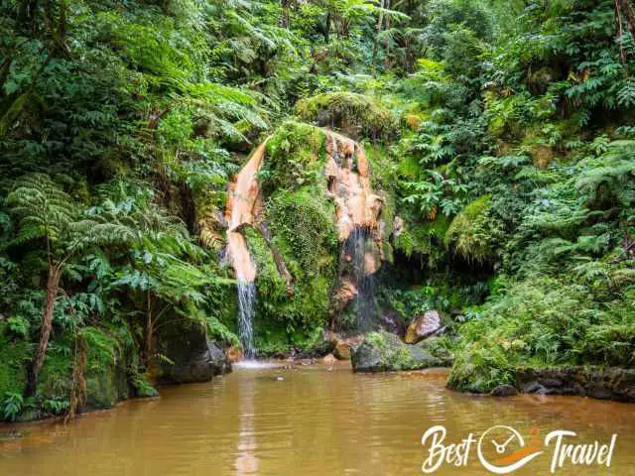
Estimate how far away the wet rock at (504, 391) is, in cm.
615.2
